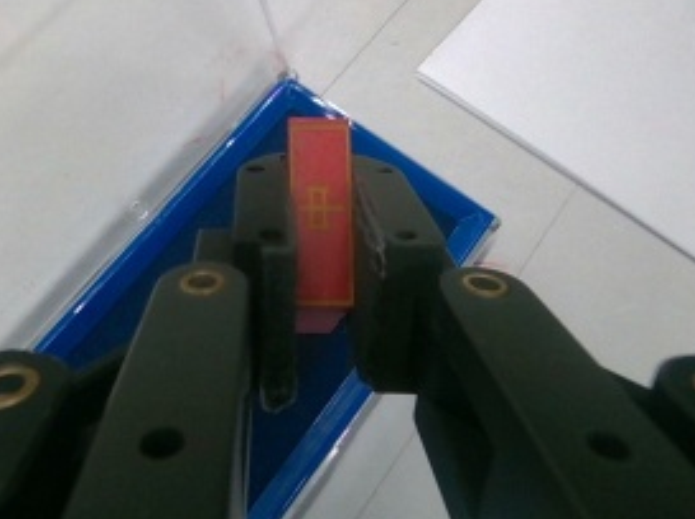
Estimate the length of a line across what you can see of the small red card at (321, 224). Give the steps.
True span ≈ 3.6 cm
Opposite edges: (318, 119), (325, 305)
Span in pixels = √((325 - 318)² + (305 - 119)²) = 186 px
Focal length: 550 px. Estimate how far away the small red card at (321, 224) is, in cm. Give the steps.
Distance from the camera = focal length × true span / span in pixels = 550 × 3.6 / 186 = 10.6 cm
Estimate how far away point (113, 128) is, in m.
0.196
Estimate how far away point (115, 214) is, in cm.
18.6
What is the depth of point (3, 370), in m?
0.066
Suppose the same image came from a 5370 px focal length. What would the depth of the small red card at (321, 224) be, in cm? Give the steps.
Distance from the camera = focal length × true span / span in pixels = 5370 × 3.6 / 186 = 103.9 cm
